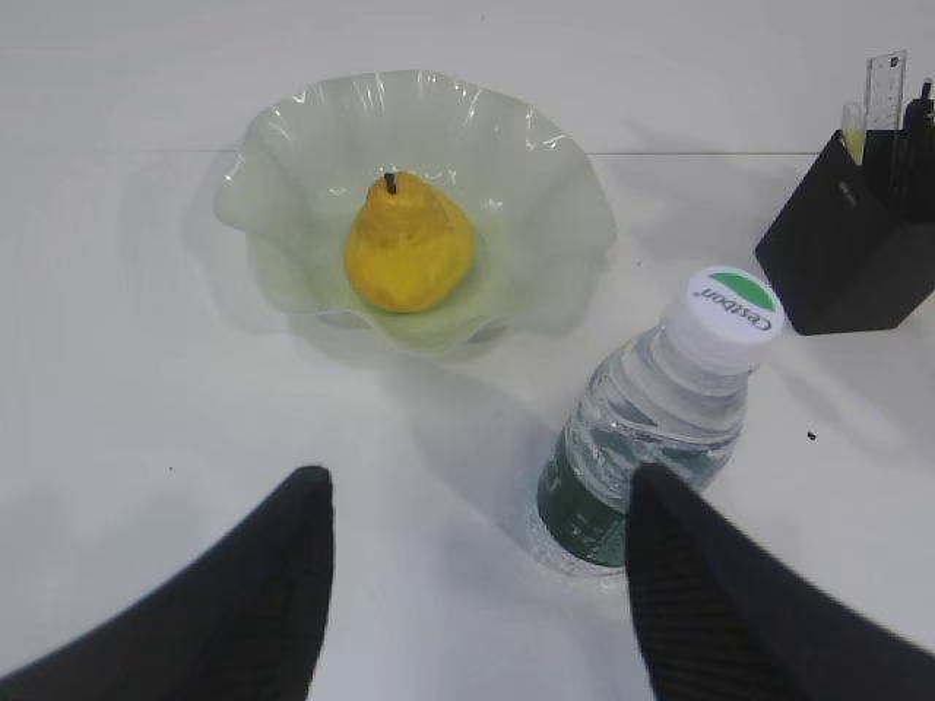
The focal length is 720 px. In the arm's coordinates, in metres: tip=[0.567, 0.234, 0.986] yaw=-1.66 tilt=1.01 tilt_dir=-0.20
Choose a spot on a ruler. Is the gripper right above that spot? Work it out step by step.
Ruler: pixel (884, 69)
Going straight down, the gripper lands: below the image
Offset right in the image ≈ 0.242 m
Offset up in the image ≈ 0.311 m
Image right, in the arm's axes = (cos(yaw), sin(yaw)) = (cos(-1.66), sin(-1.66)) = (-0.089, -0.996)
Image up, in the arm's axes = (-sin(yaw), cos(yaw)) = (0.996, -0.089)
Move = offset right · image right + offset up · image up = 0.242 · (-0.089, -0.996) + 0.311 · (0.996, -0.089) = (0.288, -0.269) m
New position = tip + move = (0.567, 0.234) + (0.288, -0.269) = (0.855, -0.035) m
Length of the move = √(0.288² + (-0.269)²) = 0.394 m
Lined up (within 0.02 m)? 0.394 ≥ 0.02, so no
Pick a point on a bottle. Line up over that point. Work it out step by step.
Bottle: pixel (663, 402)
Going straight down, the gripper lands: below the image
Offset right in the image ≈ 0.077 m
Offset up in the image ≈ 0.080 m
Image right, in the arm's axes = (cos(yaw), sin(yaw)) = (cos(-1.66), sin(-1.66)) = (-0.089, -0.996)
Image up, in the arm's axes = (-sin(yaw), cos(yaw)) = (0.996, -0.089)
Move = offset right · image right + offset up · image up = 0.077 · (-0.089, -0.996) + 0.080 · (0.996, -0.089) = (0.073, -0.084) m
New position = tip + move = (0.567, 0.234) + (0.073, -0.084) = (0.640, 0.150) m
Length of the move = √(0.073² + (-0.084)²) = 0.111 m
Lined up before moving (within 0.02 m)? 0.111 ≥ 0.02, so no
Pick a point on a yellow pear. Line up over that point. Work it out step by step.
Yellow pear: pixel (411, 241)
Going straight down, the gripper lands: below the image
Offset right in the image ≈ -0.006 m
Offset up in the image ≈ 0.210 m
Image right, in the arm's axes = (cos(yaw), sin(yaw)) = (cos(-1.66), sin(-1.66)) = (-0.089, -0.996)
Image up, in the arm's axes = (-sin(yaw), cos(yaw)) = (0.996, -0.089)
Move = offset right · image right + offset up · image up = -0.006 · (-0.089, -0.996) + 0.210 · (0.996, -0.089) = (0.210, -0.013) m
New position = tip + move = (0.567, 0.234) + (0.210, -0.013) = (0.777, 0.221) m
Length of the move = √(0.210² + (-0.013)²) = 0.210 m
Lined up before moving (within 0.02 m)? 0.210 ≥ 0.02, so no
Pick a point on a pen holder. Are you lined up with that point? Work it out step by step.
Pen holder: pixel (845, 266)
Going straight down, the gripper lands: below the image
Offset right in the image ≈ 0.239 m
Offset up in the image ≈ 0.229 m
Image right, in the arm's axes = (cos(yaw), sin(yaw)) = (cos(-1.66), sin(-1.66)) = (-0.089, -0.996)
Image up, in the arm's axes = (-sin(yaw), cos(yaw)) = (0.996, -0.089)
Move = offset right · image right + offset up · image up = 0.239 · (-0.089, -0.996) + 0.229 · (0.996, -0.089) = (0.207, -0.258) m
New position = tip + move = (0.567, 0.234) + (0.207, -0.258) = (0.774, -0.024) m
Length of the move = √(0.207² + (-0.258)²) = 0.331 m
Lined up (within 0.02 m)? 0.331 ≥ 0.02, so no
